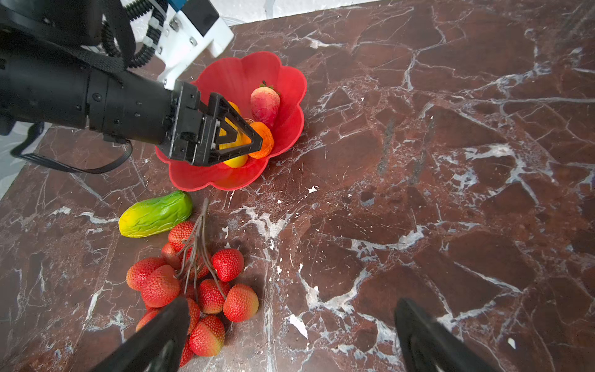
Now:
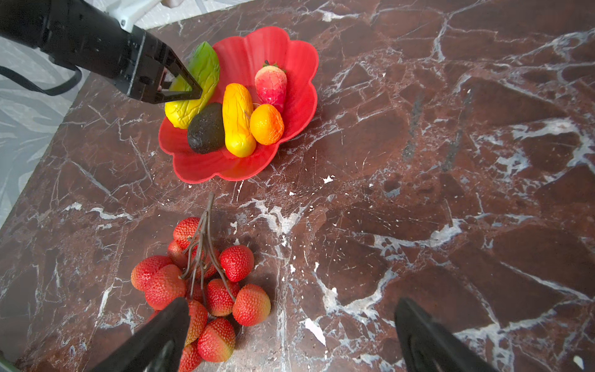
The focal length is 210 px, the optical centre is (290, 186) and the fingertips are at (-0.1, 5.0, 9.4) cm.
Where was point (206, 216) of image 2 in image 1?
[201, 220]
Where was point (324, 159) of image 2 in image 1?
[309, 171]
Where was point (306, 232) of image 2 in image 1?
[291, 236]
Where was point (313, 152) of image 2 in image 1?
[299, 165]
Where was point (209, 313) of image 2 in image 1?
[201, 311]
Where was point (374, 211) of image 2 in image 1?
[352, 218]
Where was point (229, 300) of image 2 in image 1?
[220, 299]
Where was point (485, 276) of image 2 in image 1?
[442, 274]
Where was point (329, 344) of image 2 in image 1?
[310, 337]
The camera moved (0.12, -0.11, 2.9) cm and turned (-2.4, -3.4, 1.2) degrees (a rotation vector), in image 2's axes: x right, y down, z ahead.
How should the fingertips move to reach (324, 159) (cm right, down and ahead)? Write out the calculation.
In image 1: (309, 171)
Lens distortion: small
Corrected for the turn = (309, 171) rotated by (2.4, 3.4, -1.2) degrees = (321, 161)
Disparity in x = 321 - 324 = -3 px, too small to triangulate
Depth by eye ≈ 28.2 cm
Right of the camera ≈ 4.6 cm
Down from the camera ≈ -3.4 cm
From the fingertips = (right, down, depth) - fingertips = (4.6, -3.4, 28.2) - (-0.1, 5.0, 9.4) = (4.7, -8.4, 18.8) cm
Between the fingers? no
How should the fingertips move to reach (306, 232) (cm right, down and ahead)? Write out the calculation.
In image 1: (291, 236)
Lens distortion: small
Corrected for the turn = (291, 236) rotated by (2.4, 3.4, -1.2) degrees = (304, 227)
Disparity in y = 227 - 232 = -5 px, too small to triangulate
Depth by eye ≈ 25.6 cm
Right of the camera ≈ 2.0 cm
Down from the camera ≈ 5.2 cm
From the fingertips = (right, down, depth) - fingertips = (2.0, 5.2, 25.6) - (-0.1, 5.0, 9.4) = (2.1, 0.2, 16.2) cm
Between the fingers? no
